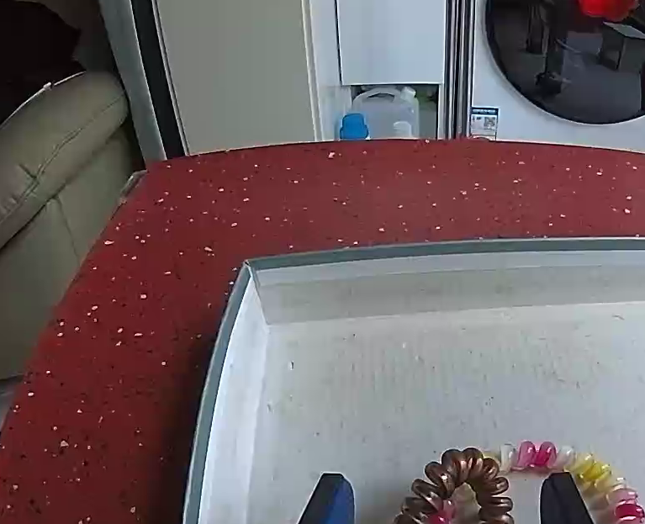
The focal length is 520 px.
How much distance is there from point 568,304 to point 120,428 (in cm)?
19.9

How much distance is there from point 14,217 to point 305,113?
49.9cm

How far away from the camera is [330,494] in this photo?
0.10m

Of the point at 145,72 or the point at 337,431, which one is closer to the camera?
the point at 337,431

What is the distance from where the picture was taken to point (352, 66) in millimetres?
1122

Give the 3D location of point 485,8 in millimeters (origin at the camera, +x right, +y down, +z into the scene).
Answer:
(298, -533, 942)

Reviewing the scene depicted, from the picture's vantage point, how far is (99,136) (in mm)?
819

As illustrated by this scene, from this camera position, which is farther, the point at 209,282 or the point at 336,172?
the point at 336,172

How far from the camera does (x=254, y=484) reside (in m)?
0.17

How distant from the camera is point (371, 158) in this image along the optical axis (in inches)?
13.08

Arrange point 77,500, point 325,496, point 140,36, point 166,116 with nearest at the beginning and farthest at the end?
point 325,496
point 77,500
point 140,36
point 166,116

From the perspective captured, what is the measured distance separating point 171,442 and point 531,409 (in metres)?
0.14

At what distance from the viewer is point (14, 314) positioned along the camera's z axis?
0.76 meters

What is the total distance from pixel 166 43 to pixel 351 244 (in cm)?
73.0

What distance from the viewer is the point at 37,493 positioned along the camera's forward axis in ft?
0.59

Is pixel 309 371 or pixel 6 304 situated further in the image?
pixel 6 304

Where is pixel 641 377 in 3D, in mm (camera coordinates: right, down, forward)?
(122, 42, 169)

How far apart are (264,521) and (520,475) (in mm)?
86

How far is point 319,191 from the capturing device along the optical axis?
0.31 metres

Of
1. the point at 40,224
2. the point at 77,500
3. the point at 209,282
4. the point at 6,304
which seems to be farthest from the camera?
the point at 6,304

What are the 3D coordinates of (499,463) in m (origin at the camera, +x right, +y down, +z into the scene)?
(0.055, 0.064, 0.149)

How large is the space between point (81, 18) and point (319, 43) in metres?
0.59

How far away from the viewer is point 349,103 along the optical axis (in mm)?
1175
